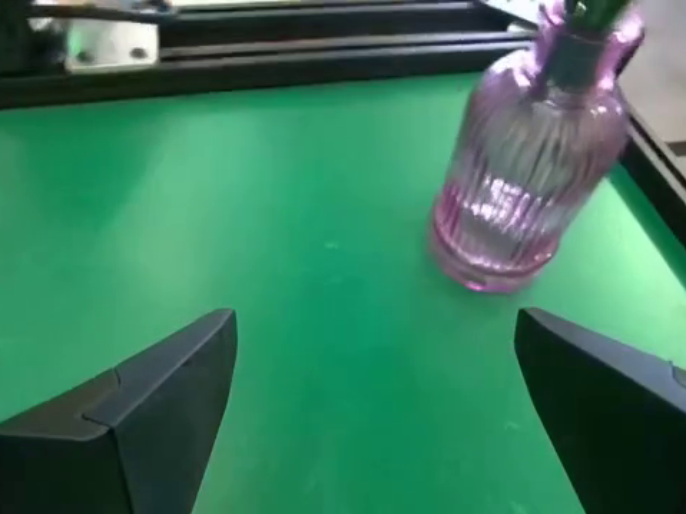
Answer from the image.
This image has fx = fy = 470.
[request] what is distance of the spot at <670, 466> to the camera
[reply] 6.5 centimetres.
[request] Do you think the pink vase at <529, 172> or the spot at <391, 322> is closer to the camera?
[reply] The pink vase at <529, 172>.
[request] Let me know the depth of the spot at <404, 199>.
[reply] 26.7 centimetres.
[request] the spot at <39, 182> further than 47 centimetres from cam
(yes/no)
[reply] No.
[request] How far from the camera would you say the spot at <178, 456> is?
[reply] 7.5 centimetres.
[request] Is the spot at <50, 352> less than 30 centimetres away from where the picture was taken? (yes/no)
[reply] Yes.
